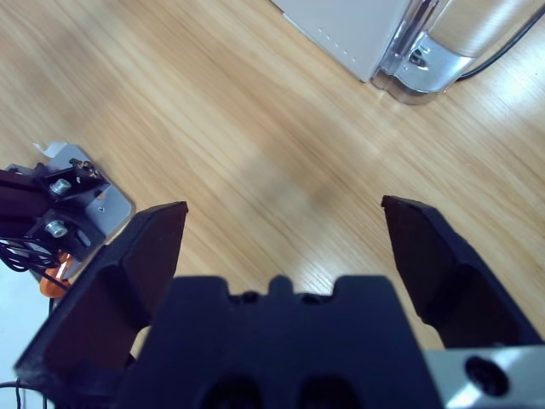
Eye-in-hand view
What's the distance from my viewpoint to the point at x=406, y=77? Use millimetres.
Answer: approximately 242 mm
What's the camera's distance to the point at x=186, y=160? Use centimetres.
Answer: approximately 27.8 cm
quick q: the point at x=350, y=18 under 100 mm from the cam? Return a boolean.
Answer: false
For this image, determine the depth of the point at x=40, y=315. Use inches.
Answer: approximately 10.7 in
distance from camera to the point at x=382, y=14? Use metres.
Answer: approximately 0.195 m
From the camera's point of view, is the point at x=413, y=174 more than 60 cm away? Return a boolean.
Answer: false
